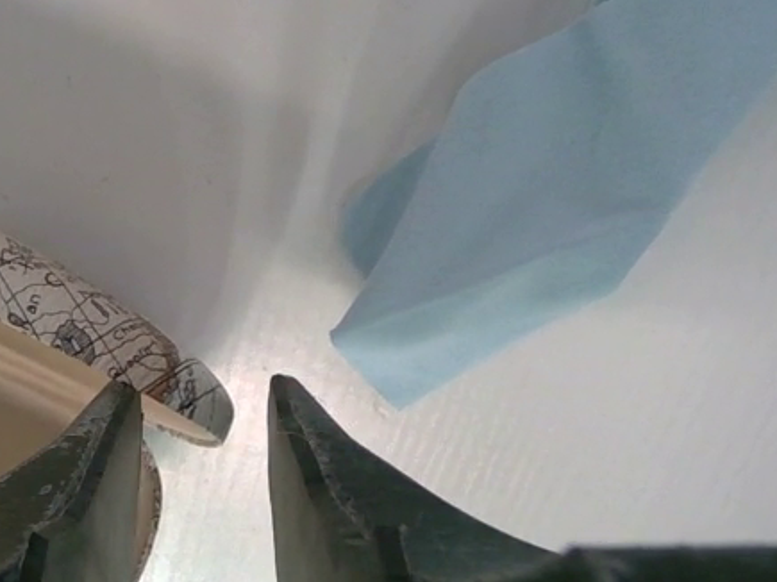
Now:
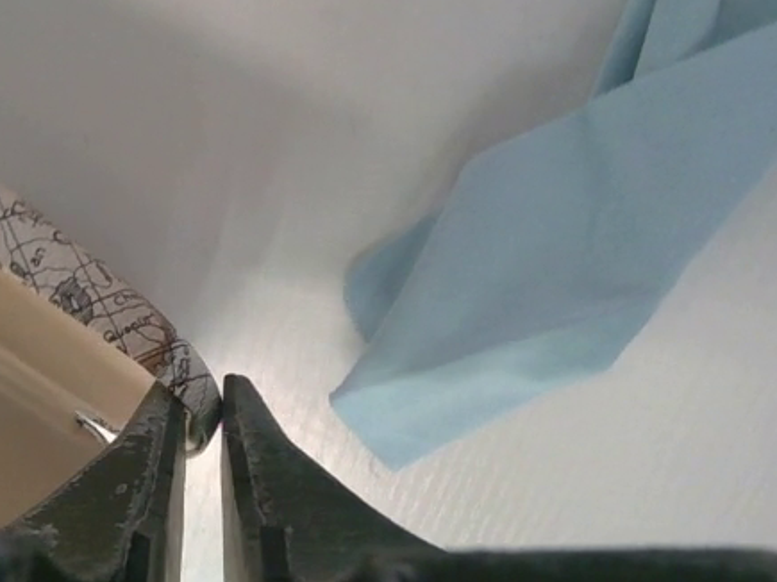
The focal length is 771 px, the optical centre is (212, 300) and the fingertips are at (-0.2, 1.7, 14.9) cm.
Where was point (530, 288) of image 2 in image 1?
[533, 209]
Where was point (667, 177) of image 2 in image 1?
[673, 85]
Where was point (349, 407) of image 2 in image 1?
[351, 345]
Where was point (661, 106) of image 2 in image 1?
[665, 10]
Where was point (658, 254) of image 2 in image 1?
[664, 166]
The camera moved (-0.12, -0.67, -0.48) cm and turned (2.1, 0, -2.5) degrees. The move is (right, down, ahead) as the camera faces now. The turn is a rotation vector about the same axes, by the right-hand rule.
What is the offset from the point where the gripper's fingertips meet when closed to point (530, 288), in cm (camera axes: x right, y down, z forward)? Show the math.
Same point in image 1: (533, 209)
Lens distortion: small
With the camera's turn undone = (533, 209) rotated by (-2.1, 0, 2.5) degrees = (535, 252)
Parallax in y = 252 − 288 = -36 px
Pixels from centre = 252 − 300 = -48 px
Depth = (focal length × move down − pixels from centre × move ahead) ÷ parallax = (771 × (-0.67) − (-48) × (-0.48)) ÷ (-36) = (-516.57 − 23.04) ÷ (-36) = -539.61 ÷ (-36) = 15.0 cm
Right of the camera = (x − centre x) × depth ÷ focal length = (530 − 212) × 15.0 ÷ 771 = 6.2 cm
Down from the camera = (y − centre y) × depth ÷ focal length = (288 − 300) × 15.0 ÷ 771 = -0.2 cm
Offset = (right, down, depth) − fingertips = (6.2, -0.2, 15.0) − (-0.2, 1.7, 14.9) = (6.4, -1.9, 0.1) cm
Between the fingers? no
